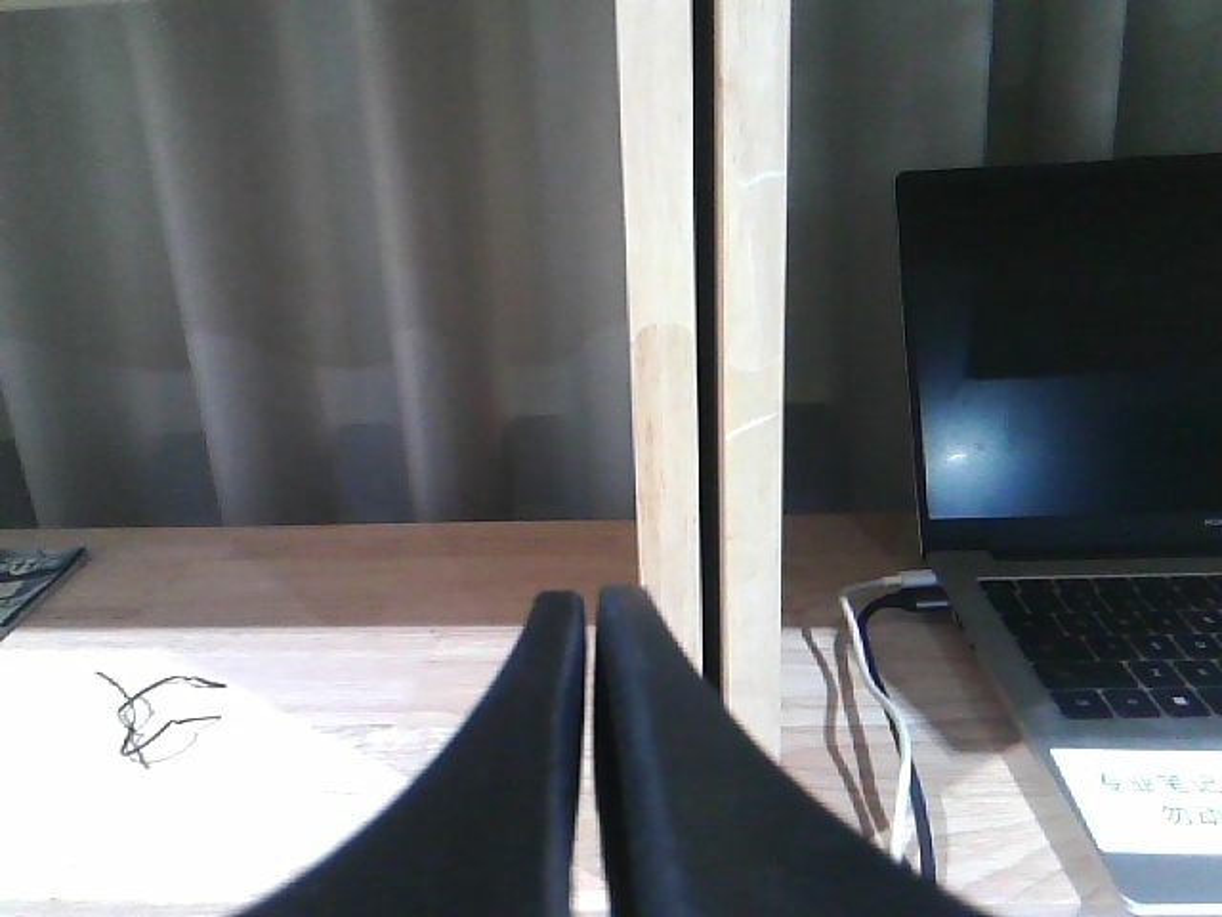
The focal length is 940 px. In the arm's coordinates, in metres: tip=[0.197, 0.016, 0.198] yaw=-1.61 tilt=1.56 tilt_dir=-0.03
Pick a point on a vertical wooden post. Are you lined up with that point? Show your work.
Vertical wooden post: pixel (665, 344)
Going straight down, the gripper lands at: (588, 651)
Gap right in the image ≈ 0.022 m
Gap up in the image ≈ 0.138 m
Image right, in the arm's axes = (cos(yaw), sin(yaw)) = (cos(-1.61), sin(-1.61)) = (-0.039, -0.999)
Image up, in the arm's axes = (-sin(yaw), cos(yaw)) = (0.999, -0.039)
Move = gap right × image right + gap up × image up = 0.022 × (-0.039, -0.999) + 0.138 × (0.999, -0.039) = (0.137, -0.027) m
Target = tip + move = (0.197, 0.016) + (0.137, -0.027) = (0.334, -0.011) m
Length of the move = √(0.137² + (-0.027)²) = 0.140 m
Lined up (within 0.02 m)? 0.140 ≥ 0.02, so no
